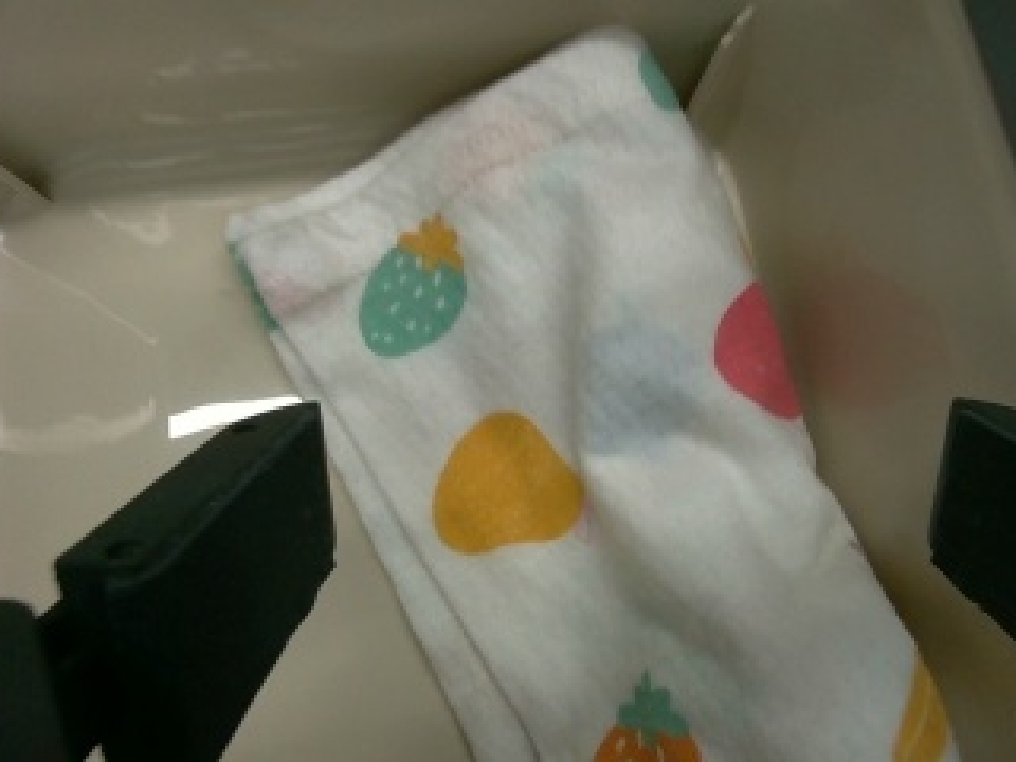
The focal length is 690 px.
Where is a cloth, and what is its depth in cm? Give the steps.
Location: (519, 322)
Edge pixels: (394, 579), (788, 388)
Span in pixels = √((788 − 394)² + (579 − 388)²) = 438 px
Real span ≈ 10.2 cm
Distance = focal length × real span / span in pixels = 690 × 10.2 / 438 = 16.1 cm
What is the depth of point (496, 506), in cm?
16.0
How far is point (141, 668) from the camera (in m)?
0.06
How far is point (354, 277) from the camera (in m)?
0.17
